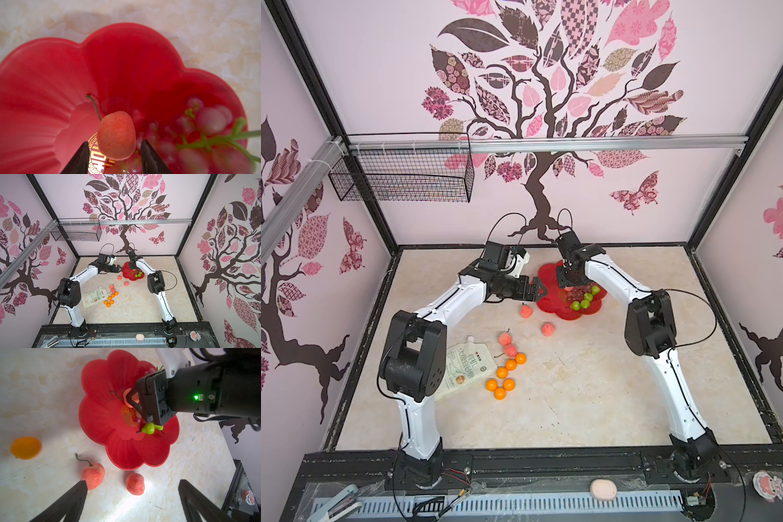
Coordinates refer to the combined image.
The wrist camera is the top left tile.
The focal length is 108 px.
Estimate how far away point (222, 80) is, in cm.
9.0
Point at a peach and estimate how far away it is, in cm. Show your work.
Position in the image: (116, 135)
Endpoints: (97, 140), (135, 132)
Apparent size = sqrt((135 - 97)**2 + (140 - 132)**2) = 39 px
Physical size ~ 3.7 cm
Distance from the camera = focal length * physical size / apparent size = 108 * 3.7 / 39 = 10.2 cm
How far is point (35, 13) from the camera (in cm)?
13.5
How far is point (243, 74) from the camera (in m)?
0.14
